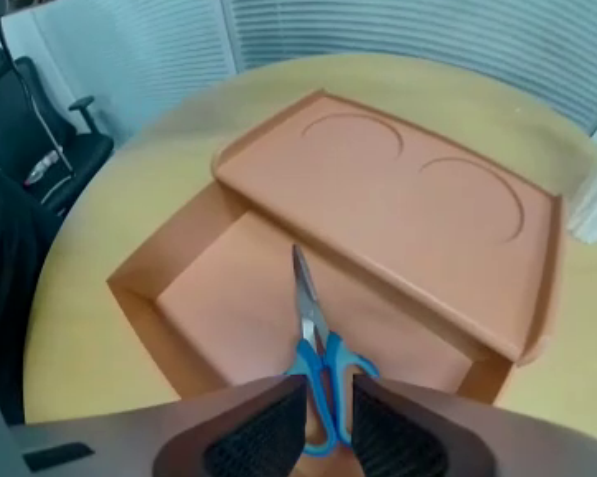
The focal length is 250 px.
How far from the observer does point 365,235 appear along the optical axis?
0.146m

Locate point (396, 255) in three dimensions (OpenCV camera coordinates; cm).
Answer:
(5.6, 0.9, 13.6)

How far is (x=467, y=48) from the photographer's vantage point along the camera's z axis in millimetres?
447

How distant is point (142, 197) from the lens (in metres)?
0.303

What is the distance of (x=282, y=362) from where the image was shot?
0.563 feet

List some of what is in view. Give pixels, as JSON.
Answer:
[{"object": "scissors", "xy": [314, 360]}]

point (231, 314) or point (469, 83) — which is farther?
point (469, 83)

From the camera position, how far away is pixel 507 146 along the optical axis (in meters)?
0.292

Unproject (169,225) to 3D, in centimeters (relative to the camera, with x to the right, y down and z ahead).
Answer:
(-11.1, -1.2, 20.5)

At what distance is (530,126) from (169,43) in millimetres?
1063

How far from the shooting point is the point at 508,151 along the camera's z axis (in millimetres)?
285

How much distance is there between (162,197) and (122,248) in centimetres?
7.8

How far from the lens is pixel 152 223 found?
0.274m

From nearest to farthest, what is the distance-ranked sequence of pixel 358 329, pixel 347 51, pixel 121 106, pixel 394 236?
pixel 394 236
pixel 358 329
pixel 347 51
pixel 121 106

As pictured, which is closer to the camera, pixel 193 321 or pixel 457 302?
pixel 457 302

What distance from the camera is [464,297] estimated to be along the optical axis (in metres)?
0.115

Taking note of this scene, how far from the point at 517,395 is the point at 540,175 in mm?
302

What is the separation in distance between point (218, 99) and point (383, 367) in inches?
19.24
